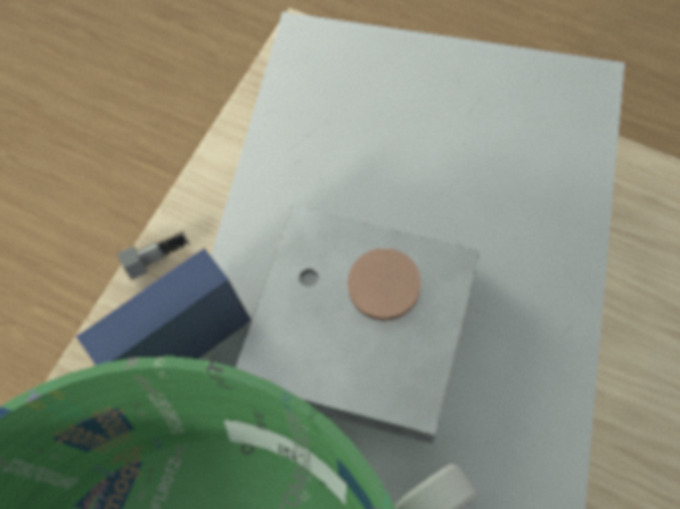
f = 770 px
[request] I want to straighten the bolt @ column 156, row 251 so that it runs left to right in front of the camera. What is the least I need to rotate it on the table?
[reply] 27°
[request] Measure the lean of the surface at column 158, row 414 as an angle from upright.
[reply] 8°
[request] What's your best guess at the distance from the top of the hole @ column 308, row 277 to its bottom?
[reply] 7 millimeters
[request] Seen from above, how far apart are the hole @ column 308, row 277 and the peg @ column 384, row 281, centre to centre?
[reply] 45 millimeters
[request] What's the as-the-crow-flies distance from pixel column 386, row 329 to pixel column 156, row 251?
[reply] 156 millimeters
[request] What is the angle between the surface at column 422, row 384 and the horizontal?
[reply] 0°
